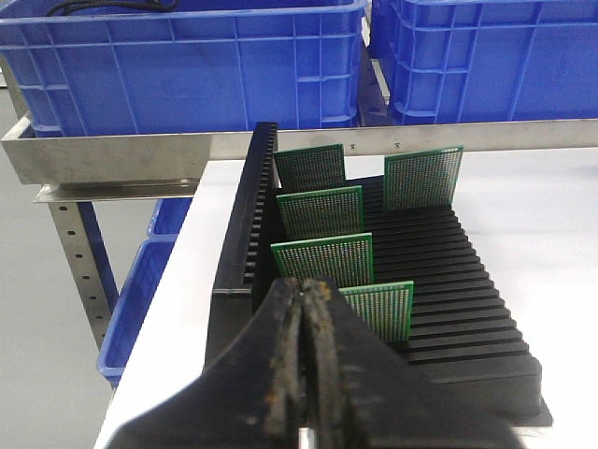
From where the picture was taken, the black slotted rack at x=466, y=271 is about 0.33 meters away.
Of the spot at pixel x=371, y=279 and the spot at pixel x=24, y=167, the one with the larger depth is the spot at pixel x=24, y=167.
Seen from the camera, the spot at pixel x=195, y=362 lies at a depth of 0.31 meters.
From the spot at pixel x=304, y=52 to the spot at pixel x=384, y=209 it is 0.22 meters.
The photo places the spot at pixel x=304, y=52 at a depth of 0.52 meters.
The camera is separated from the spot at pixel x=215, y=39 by 0.51 meters.
